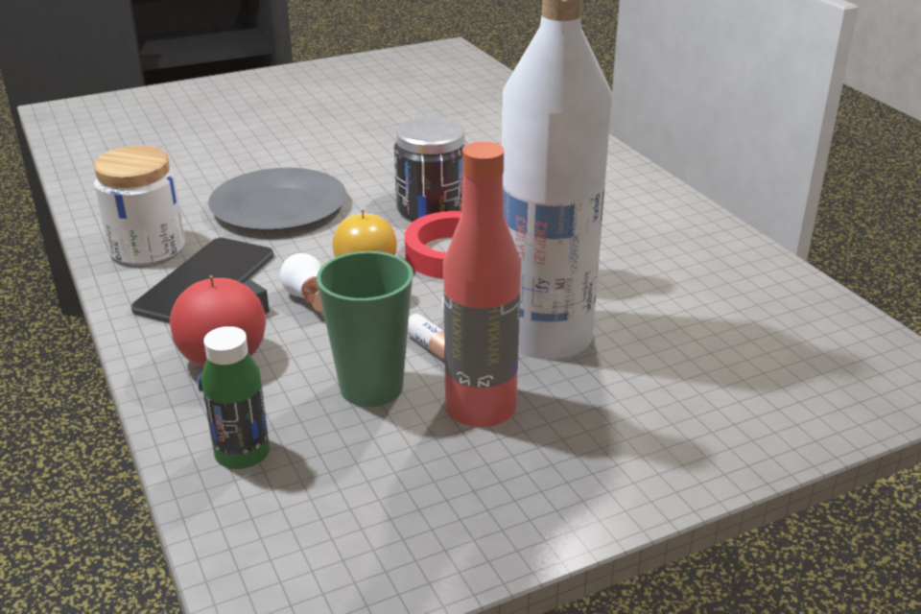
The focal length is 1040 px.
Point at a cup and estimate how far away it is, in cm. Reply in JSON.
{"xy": [367, 323], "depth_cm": 81.0}
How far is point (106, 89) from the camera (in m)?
2.012
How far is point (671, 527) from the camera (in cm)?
74.7
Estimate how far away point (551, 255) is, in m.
0.866
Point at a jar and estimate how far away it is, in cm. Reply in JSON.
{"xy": [429, 166], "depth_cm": 109.7}
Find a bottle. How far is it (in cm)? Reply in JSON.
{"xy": [556, 181], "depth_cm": 82.9}
